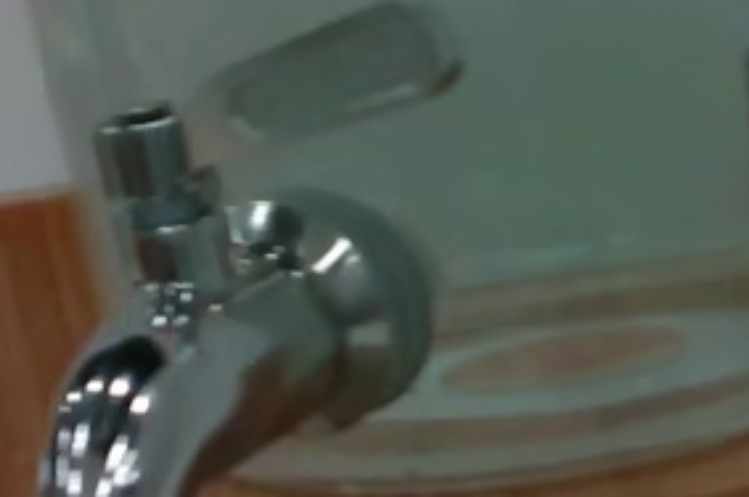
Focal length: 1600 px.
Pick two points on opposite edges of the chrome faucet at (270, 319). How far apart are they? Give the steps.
Actual size ≈ 4.2 cm
Endpoints: (124, 296), (430, 345)
Size in the image = √((430 − 124)² + (345 − 296)²) = 310 px
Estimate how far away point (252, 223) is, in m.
0.205
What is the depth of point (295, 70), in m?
0.177
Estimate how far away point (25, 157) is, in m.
0.565
